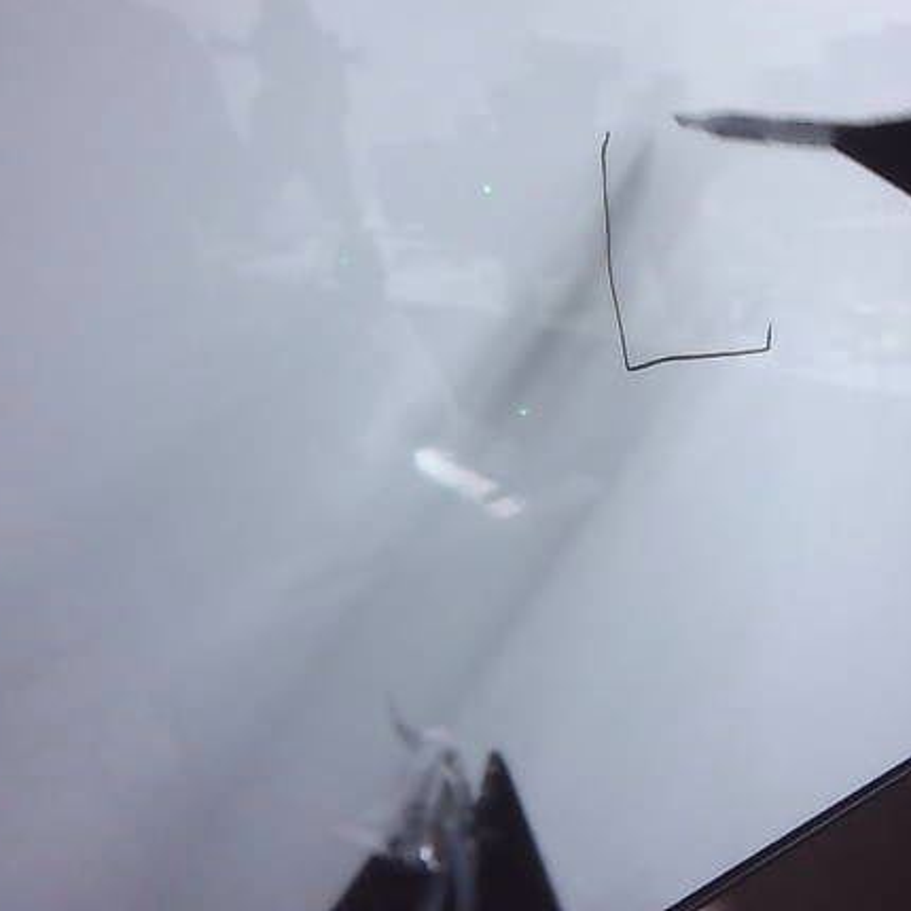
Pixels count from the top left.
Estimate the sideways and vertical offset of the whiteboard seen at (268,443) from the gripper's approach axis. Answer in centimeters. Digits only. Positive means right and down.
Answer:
[-13.0, 15.4]
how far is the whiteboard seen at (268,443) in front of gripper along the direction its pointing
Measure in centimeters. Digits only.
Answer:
31.8
